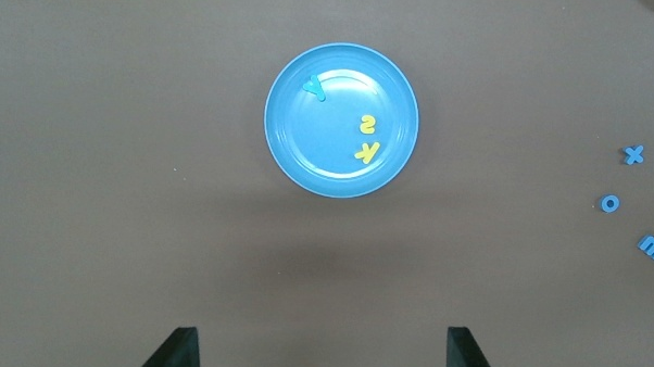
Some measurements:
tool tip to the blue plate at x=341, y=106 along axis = 0.401 metres
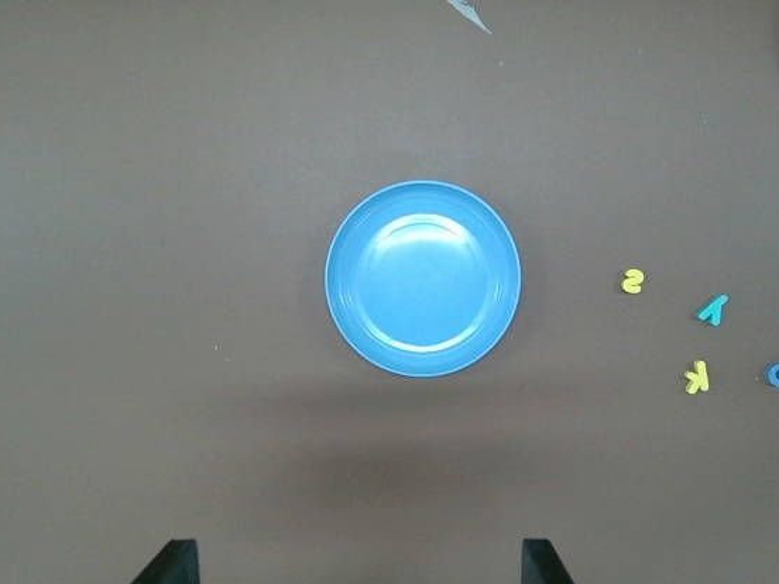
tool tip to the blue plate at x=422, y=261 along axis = 0.415 metres
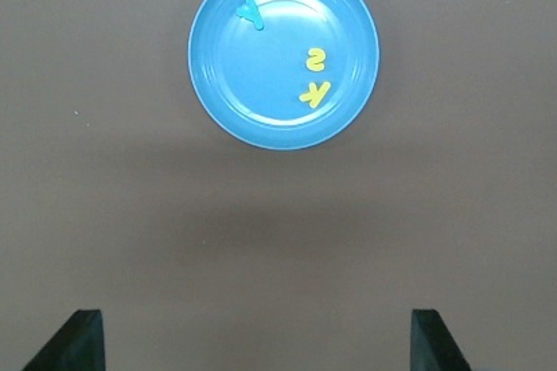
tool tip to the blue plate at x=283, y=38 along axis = 0.401 metres
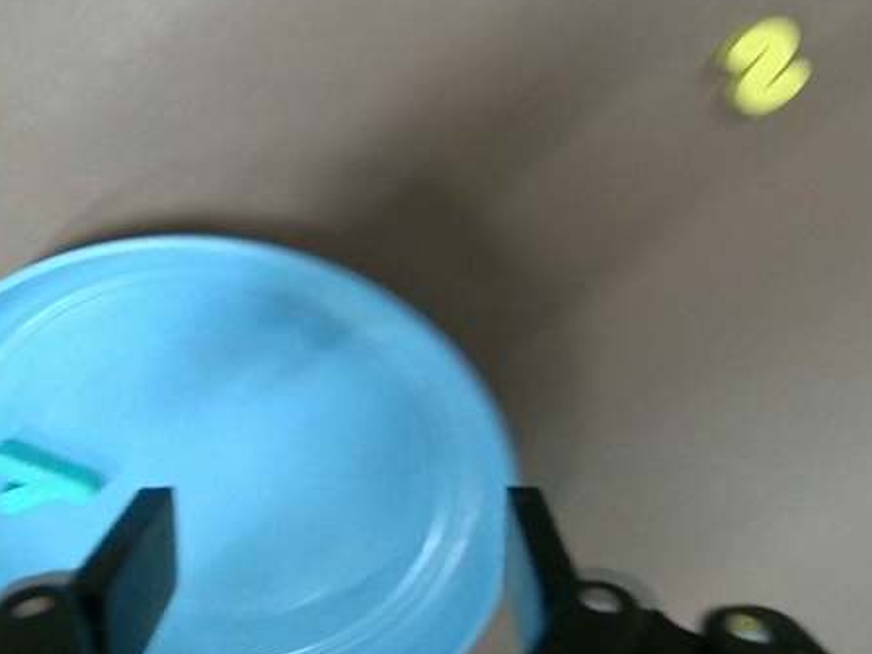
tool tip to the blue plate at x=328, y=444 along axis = 0.078 metres
